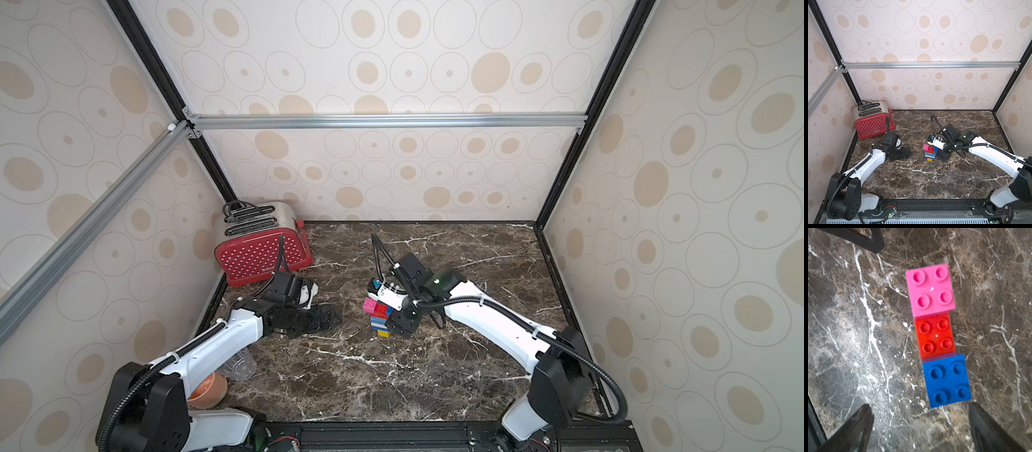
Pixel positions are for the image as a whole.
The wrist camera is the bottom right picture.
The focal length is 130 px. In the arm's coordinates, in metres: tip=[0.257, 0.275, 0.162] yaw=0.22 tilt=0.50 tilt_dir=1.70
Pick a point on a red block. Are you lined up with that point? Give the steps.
Red block: pixel (937, 334)
Going straight down, the gripper lands at: (916, 369)
Gap right in the image ≈ 0.015 m
Gap up in the image ≈ 0.054 m
Image right, in the arm's axes = (cos(yaw), sin(yaw)) = (cos(0.22), sin(0.22)) = (0.976, 0.218)
Image up, in the arm's axes = (-sin(yaw), cos(yaw)) = (-0.218, 0.976)
Move = gap right × image right + gap up × image up = 0.015 × (0.976, 0.218) + 0.054 × (-0.218, 0.976) = (0.003, 0.056) m
Goal = tip + move = (0.257, 0.275) + (0.003, 0.056) = (0.260, 0.331) m
Length of the move = √(0.003² + 0.056²) = 0.056 m
Lined up (within 0.02 m)? 0.056 ≥ 0.02, so no
